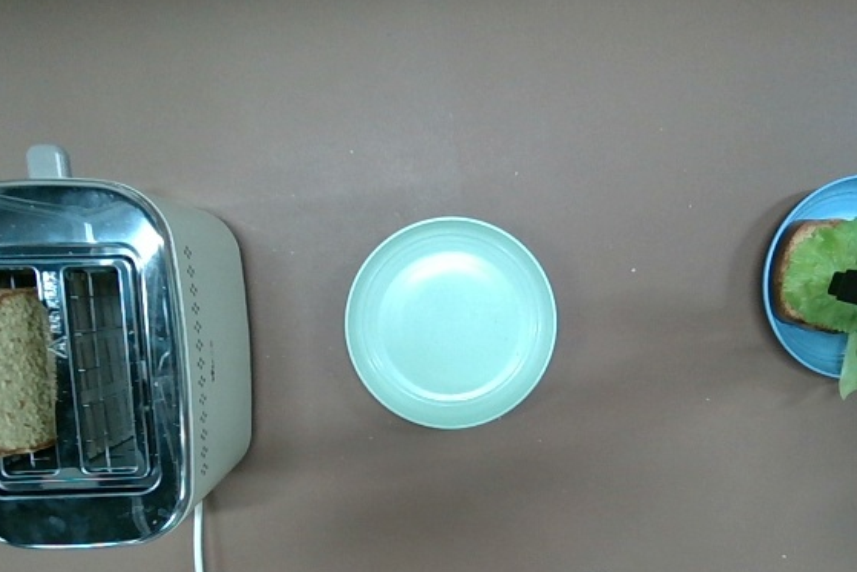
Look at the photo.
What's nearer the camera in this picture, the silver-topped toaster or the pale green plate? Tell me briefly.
The silver-topped toaster, it seems.
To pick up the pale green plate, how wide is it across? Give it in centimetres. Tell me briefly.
20.0 cm wide.
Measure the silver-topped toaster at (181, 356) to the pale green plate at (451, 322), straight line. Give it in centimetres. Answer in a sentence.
That's roughly 25.7 cm.
